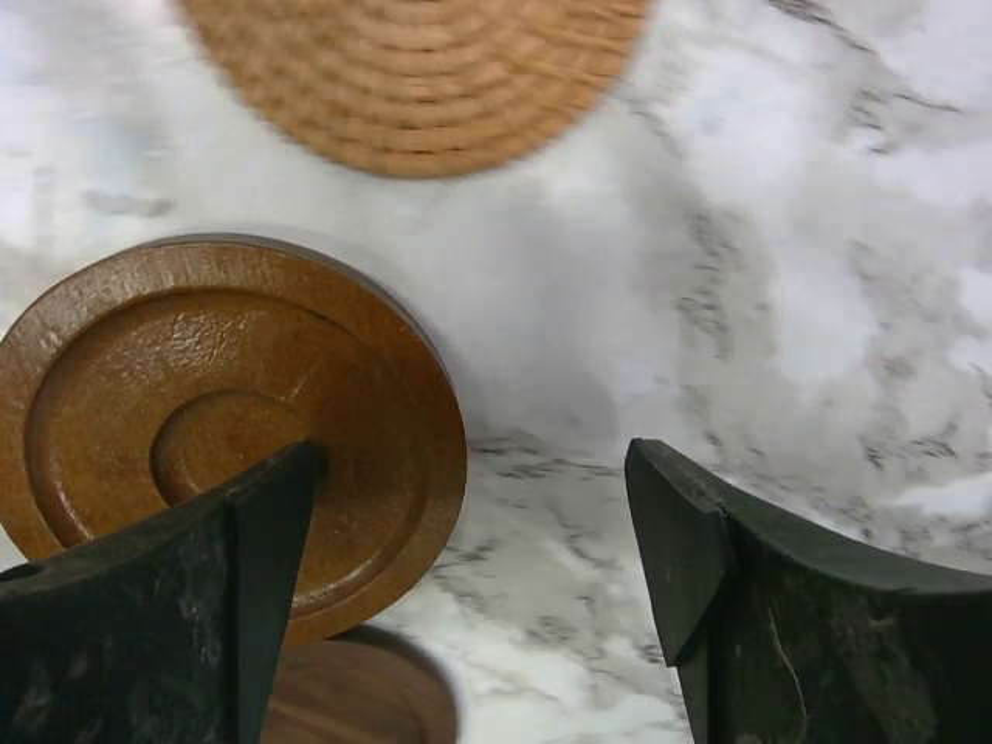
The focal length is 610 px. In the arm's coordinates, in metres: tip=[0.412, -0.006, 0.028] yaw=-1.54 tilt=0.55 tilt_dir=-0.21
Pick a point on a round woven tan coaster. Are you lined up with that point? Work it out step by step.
Round woven tan coaster: pixel (414, 89)
Spot straight below the gripper: (468, 441)
Gap right in the picture ≈ -0.010 m
Gap up in the picture ≈ 0.080 m
Picture right, in the arm's axes = (cos(yaw), sin(yaw)) = (cos(-1.54), sin(-1.54)) = (0.031, -1.000)
Picture up, in the arm's axes = (-sin(yaw), cos(yaw)) = (1.000, 0.031)
Move = gap right · picture right + gap up · picture up = -0.010 · (0.031, -1.000) + 0.080 · (1.000, 0.031) = (0.080, 0.012) m
Goal = tip + move = (0.412, -0.006) + (0.080, 0.012) = (0.492, 0.006) m
Length of the move = √(0.080² + 0.012²) = 0.081 m
Lined up (within 0.02 m)? 0.081 ≥ 0.02, so no
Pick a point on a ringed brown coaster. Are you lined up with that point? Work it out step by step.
Ringed brown coaster: pixel (183, 357)
Spot straight below the gripper: (468, 441)
Gap right in the picture ≈ -0.063 m
Gap up in the picture ≈ 0.025 m
Picture right, in the arm's axes = (cos(yaw), sin(yaw)) = (cos(-1.54), sin(-1.54)) = (0.031, -1.000)
Picture up, in the arm's axes = (-sin(yaw), cos(yaw)) = (1.000, 0.031)
Move = gap right · picture right + gap up · picture up = -0.063 · (0.031, -1.000) + 0.025 · (1.000, 0.031) = (0.023, 0.064) m
Goal = tip + move = (0.412, -0.006) + (0.023, 0.064) = (0.435, 0.058) m
Length of the move = √(0.023² + 0.064²) = 0.068 m
Lined up (within 0.02 m)? 0.068 ≥ 0.02, so no
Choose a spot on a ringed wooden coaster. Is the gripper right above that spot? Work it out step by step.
Ringed wooden coaster: pixel (338, 690)
Spot straight below the gripper: (468, 441)
Gap right in the picture ≈ -0.040 m
Gap up in the picture ≈ -0.083 m
Picture right, in the arm's axes = (cos(yaw), sin(yaw)) = (cos(-1.54), sin(-1.54)) = (0.031, -1.000)
Picture up, in the arm's axes = (-sin(yaw), cos(yaw)) = (1.000, 0.031)
Move = gap right · picture right + gap up · picture up = -0.040 · (0.031, -1.000) + (-0.083) · (1.000, 0.031) = (-0.084, 0.037) m
Goal = tip + move = (0.412, -0.006) + (-0.084, 0.037) = (0.328, 0.031) m
Length of the move = √((-0.084)² + 0.037²) = 0.092 m
Lined up (within 0.02 m)? 0.092 ≥ 0.02, so no
